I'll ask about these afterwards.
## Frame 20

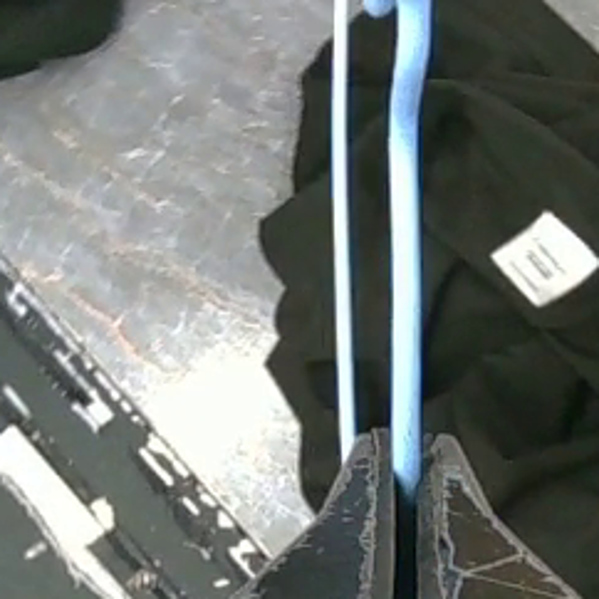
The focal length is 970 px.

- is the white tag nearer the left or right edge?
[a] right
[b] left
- a
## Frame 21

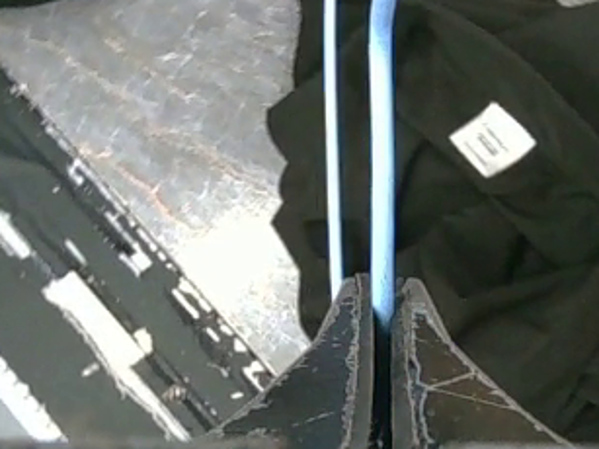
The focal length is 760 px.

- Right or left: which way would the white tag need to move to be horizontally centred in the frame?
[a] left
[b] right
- a
